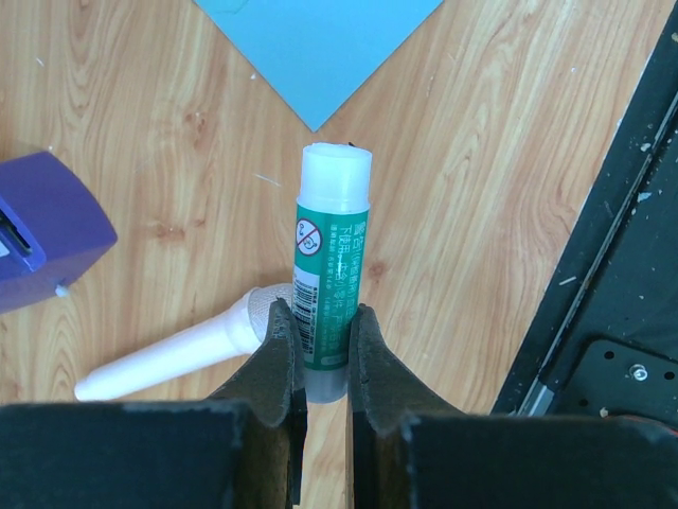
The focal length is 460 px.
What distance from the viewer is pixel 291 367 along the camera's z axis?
9.4 cm

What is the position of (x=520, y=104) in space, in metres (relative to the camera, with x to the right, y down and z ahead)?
(0.114, -0.094, 0.289)

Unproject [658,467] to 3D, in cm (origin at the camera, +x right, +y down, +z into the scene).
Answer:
(2.3, 1.5, 3.2)

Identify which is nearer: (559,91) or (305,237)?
(305,237)

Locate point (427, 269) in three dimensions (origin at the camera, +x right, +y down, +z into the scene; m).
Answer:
(0.063, 0.011, 0.330)

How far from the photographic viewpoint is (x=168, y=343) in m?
0.364

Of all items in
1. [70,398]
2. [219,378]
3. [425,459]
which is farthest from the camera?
[70,398]

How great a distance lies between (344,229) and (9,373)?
48.3 cm

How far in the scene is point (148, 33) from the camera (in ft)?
1.065

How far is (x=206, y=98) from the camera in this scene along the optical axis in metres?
0.329

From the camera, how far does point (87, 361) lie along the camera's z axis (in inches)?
16.49

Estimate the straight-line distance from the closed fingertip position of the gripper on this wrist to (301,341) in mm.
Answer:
42

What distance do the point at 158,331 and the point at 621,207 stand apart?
14.41 inches

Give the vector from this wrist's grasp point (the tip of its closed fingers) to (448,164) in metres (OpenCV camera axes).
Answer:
(0.076, -0.079, 0.158)

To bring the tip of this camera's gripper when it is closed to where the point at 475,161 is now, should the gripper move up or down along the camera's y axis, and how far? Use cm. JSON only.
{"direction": "up", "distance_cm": 8.0}

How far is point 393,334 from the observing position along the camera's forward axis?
34.9cm

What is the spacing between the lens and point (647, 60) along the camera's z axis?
269 millimetres

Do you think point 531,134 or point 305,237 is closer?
point 305,237

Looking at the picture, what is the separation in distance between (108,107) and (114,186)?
60 mm

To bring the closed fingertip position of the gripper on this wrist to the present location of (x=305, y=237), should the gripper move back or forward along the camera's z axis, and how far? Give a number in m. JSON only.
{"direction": "back", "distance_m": 0.033}

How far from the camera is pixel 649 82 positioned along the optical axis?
27.5 cm

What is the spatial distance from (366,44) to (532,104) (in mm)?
112

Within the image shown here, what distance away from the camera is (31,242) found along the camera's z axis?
315 millimetres

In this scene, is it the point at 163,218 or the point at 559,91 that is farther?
the point at 163,218

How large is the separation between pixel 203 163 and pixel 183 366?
15.8 centimetres

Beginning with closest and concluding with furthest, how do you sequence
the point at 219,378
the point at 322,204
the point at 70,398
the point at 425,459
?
the point at 425,459 → the point at 322,204 → the point at 219,378 → the point at 70,398

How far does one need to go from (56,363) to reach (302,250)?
416mm
